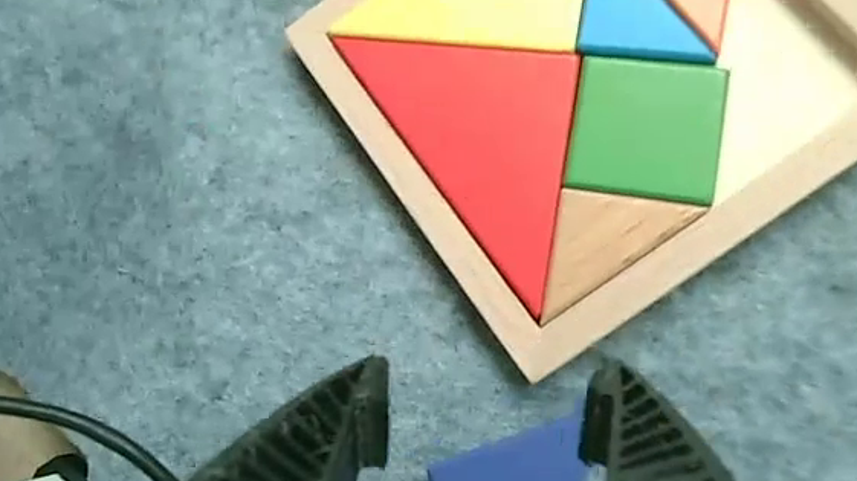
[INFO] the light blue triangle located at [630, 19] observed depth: 17.2 centimetres
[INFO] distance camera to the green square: 16.7 centimetres
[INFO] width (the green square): 3.4 centimetres
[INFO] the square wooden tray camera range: 17.7 centimetres
